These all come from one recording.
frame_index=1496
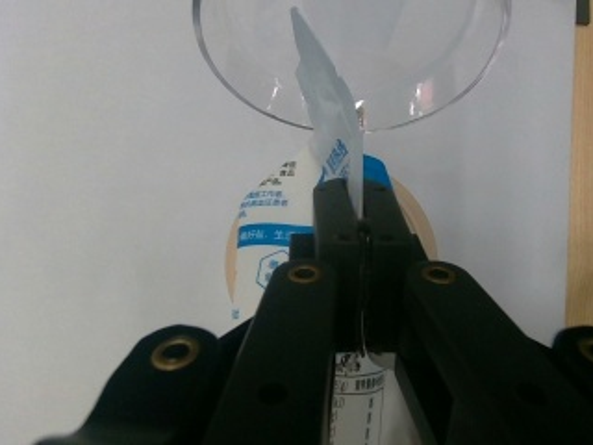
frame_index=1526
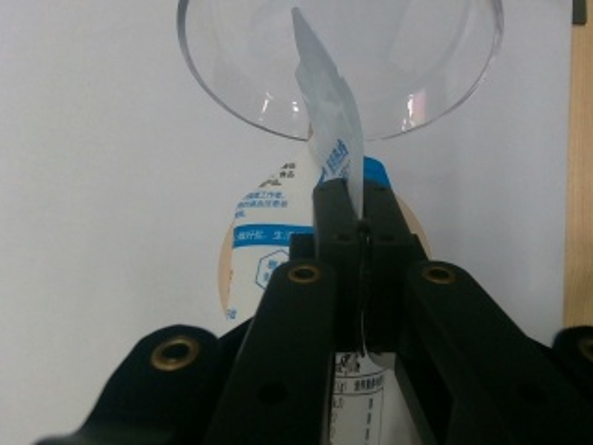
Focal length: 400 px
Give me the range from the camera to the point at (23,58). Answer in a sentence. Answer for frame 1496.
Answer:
The camera sees the point at (23,58) at a depth of 27.3 cm.
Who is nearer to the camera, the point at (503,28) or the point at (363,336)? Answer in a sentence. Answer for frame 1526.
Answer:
Between the point at (503,28) and the point at (363,336), the lens is nearest to the point at (363,336).
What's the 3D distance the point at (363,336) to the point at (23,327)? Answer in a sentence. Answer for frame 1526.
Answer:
The 3D distance between the point at (363,336) and the point at (23,327) comes to 23.8 cm.
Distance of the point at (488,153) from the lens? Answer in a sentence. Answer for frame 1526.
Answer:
By my estimate, the point at (488,153) is 24.9 cm from the camera.
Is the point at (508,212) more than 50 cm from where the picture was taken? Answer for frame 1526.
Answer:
no
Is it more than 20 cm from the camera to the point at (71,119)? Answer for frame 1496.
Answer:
yes
